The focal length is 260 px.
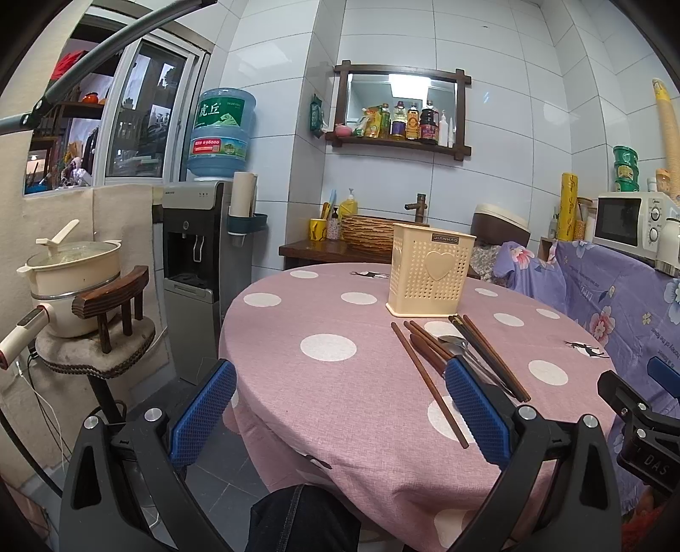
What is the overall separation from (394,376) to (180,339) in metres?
1.090

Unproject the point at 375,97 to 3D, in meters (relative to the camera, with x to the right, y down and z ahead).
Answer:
(0.192, -1.049, 1.177)

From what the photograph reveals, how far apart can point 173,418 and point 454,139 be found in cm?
146.8

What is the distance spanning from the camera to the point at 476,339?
0.357 meters

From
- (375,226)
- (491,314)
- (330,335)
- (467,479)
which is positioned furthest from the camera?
(375,226)

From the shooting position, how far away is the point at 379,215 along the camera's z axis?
1.344m

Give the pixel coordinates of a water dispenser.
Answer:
[199,271]

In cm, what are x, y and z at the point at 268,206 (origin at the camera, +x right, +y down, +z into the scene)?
(-31.3, -33.9, 106.2)

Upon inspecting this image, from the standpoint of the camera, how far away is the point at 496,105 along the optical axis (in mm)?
1000

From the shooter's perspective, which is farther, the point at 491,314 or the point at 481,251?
the point at 481,251

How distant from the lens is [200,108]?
2.486ft

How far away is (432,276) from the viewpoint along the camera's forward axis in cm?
42.0

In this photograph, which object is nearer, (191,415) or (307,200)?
(191,415)

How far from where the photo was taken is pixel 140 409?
82.2 cm

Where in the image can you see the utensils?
(459, 352)

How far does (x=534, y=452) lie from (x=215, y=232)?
0.981m

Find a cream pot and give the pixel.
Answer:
(72,276)

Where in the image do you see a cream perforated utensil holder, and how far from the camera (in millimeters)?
(429, 276), 421 millimeters

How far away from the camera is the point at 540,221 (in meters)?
1.112

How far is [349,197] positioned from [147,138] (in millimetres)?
1052

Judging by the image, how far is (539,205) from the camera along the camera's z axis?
1.091 meters
